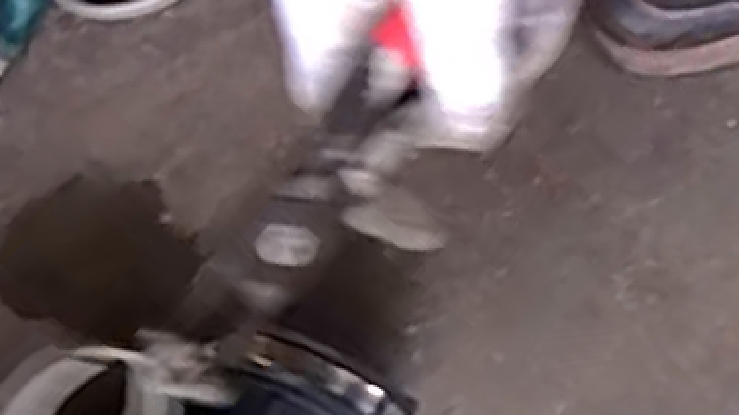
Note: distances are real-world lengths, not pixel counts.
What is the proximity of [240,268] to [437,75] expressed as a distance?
0.290 feet

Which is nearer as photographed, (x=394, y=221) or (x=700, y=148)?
(x=394, y=221)

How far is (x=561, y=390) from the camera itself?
0.57 metres

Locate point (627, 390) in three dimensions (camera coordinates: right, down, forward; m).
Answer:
(0.130, 0.092, 0.566)

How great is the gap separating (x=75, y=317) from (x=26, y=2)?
17.8 cm

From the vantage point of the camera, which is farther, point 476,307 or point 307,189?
point 476,307

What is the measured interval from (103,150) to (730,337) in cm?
34.8

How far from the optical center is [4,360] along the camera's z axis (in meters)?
0.60

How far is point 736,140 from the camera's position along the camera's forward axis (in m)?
0.61

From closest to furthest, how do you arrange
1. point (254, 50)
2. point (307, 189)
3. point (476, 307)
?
point (307, 189) < point (476, 307) < point (254, 50)

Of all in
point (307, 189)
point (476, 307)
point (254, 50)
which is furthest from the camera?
point (254, 50)

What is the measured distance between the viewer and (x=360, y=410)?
0.51 metres

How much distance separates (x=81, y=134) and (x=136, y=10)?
7.8cm

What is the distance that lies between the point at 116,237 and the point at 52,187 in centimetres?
4.8

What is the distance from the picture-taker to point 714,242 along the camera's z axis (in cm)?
58.9

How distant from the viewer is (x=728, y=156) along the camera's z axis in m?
0.60

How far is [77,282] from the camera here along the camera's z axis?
1.991 feet

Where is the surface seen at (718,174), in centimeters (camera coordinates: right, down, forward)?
(18.7, -1.8, 60.0)

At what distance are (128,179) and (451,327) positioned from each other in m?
0.19

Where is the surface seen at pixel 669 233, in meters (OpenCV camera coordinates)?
(0.157, 0.013, 0.591)

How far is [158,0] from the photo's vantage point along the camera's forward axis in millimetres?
659

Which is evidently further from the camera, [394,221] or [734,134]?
[734,134]

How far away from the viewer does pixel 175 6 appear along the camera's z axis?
26.18 inches
